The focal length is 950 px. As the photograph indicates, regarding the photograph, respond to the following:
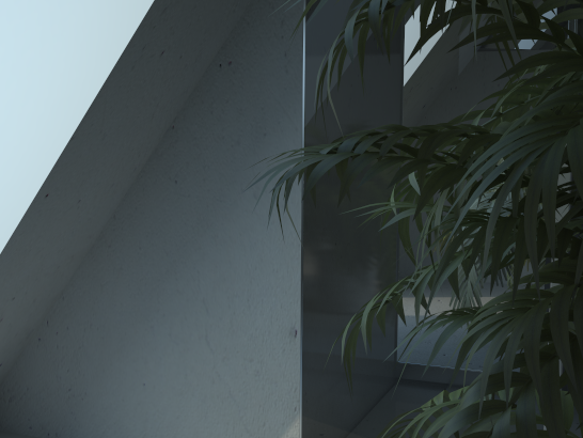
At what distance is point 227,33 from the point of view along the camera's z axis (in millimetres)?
2312

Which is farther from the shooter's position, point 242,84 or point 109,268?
point 109,268

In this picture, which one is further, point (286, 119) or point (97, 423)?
point (97, 423)

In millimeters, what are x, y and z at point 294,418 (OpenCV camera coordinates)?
(6, 499, 2370)

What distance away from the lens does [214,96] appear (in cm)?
235

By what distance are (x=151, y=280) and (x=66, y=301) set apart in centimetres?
28

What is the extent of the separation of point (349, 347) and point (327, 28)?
4.09ft

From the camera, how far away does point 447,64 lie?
215cm

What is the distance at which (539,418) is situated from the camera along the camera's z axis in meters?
1.04

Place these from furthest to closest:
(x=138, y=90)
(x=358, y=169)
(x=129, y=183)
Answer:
(x=129, y=183) → (x=138, y=90) → (x=358, y=169)

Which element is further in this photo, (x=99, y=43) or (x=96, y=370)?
(x=96, y=370)

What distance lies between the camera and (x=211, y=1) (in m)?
2.12

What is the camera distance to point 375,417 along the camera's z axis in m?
2.30

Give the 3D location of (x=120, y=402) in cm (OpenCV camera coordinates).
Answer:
(-47, 50, 254)

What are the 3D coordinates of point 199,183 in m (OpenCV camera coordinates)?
(-0.23, -0.09, 2.39)

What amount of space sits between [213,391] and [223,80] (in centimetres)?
80

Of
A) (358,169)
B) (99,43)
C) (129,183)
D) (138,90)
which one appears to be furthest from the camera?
(129,183)

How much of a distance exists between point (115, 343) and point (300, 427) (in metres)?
0.55

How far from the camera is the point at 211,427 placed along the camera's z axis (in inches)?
96.6

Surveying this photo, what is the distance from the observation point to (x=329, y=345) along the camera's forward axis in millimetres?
2320

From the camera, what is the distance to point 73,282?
8.37 ft

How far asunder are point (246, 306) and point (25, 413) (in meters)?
0.78

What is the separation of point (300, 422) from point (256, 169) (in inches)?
25.2
